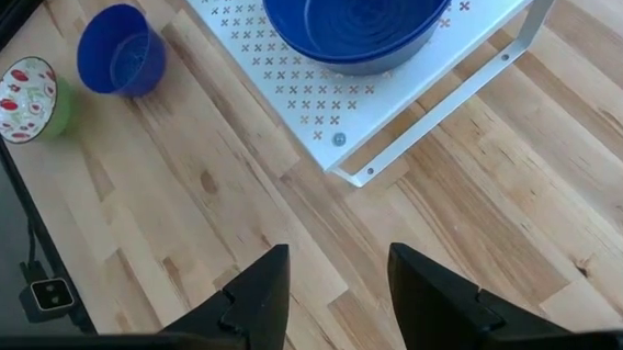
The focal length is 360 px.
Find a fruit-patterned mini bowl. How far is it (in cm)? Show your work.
Location: (33, 92)
Edge pixels: (32, 57), (32, 139)
Span in the image = 139 - 57 = 82 px
Real span ≈ 11.5 cm
Depth = focal length * real span / span in the image = 360 * 11.5 / 82 = 50.5 cm
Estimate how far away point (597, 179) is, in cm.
31.2
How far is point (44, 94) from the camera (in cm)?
52.7
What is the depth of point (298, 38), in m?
0.231
